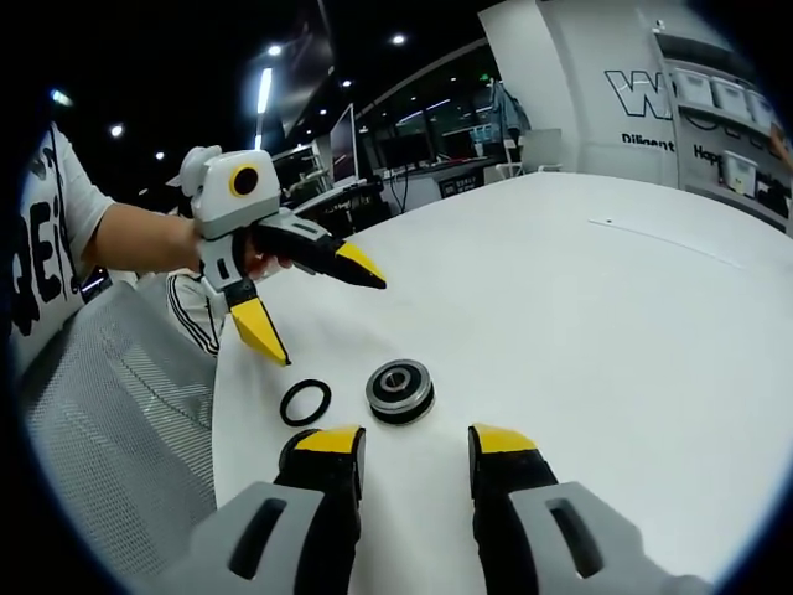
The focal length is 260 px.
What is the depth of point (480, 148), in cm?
212.4
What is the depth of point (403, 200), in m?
2.167
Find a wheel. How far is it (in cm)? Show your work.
Position in the image: (399, 391)
Opposite edges: (369, 407), (430, 376)
Apparent size = √((430 − 369)² + (407 − 376)²) = 68 px
Actual size ≈ 4.2 cm
Distance = focal length × actual size / apparent size = 260 × 4.2 / 68 = 16.1 cm
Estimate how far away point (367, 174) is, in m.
0.688
